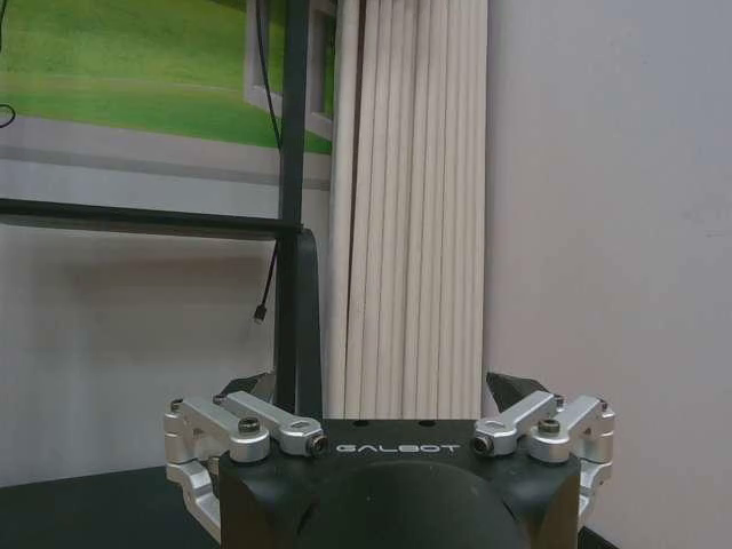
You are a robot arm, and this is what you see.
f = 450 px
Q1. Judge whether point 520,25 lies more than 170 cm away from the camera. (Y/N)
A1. N

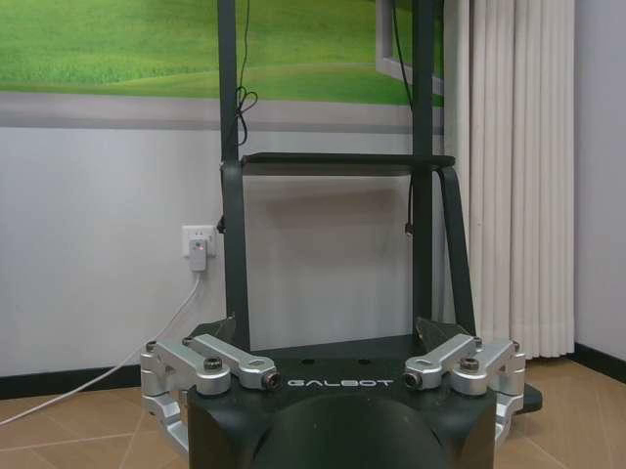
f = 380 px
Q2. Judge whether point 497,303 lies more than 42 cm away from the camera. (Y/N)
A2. Y

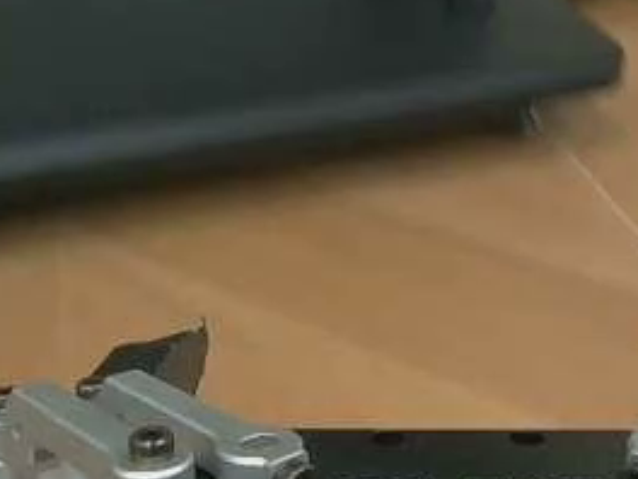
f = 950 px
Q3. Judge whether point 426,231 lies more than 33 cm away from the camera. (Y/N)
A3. Y

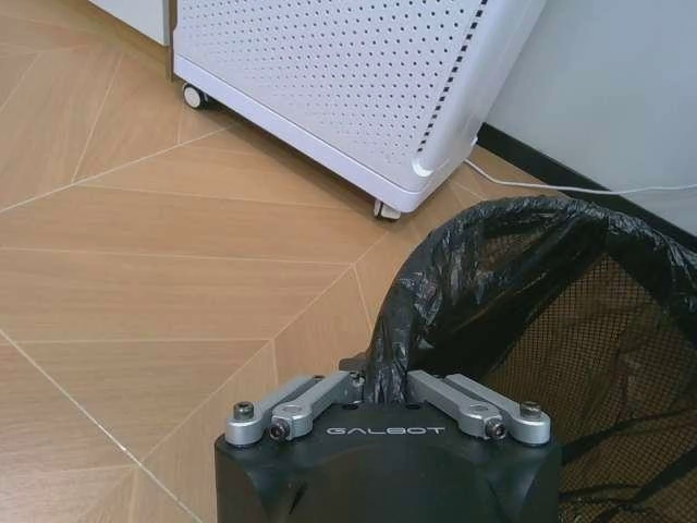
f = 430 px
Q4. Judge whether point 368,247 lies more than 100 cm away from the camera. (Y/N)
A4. N

